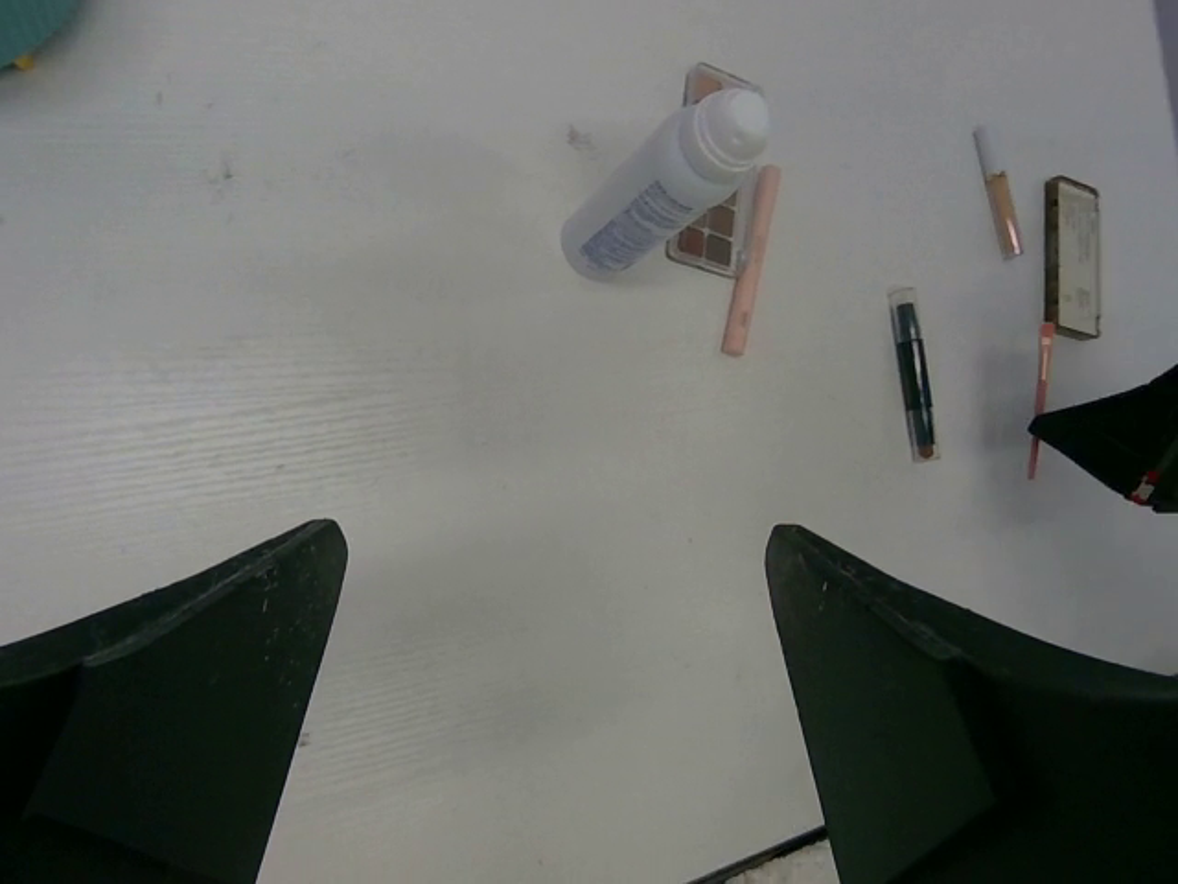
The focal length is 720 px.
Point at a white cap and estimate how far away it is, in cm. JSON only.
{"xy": [726, 133], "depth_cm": 28.0}
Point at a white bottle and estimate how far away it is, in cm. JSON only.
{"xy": [696, 157], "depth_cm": 29.1}
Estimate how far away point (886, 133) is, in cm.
51.6
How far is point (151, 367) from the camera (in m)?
0.33
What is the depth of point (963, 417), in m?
0.52
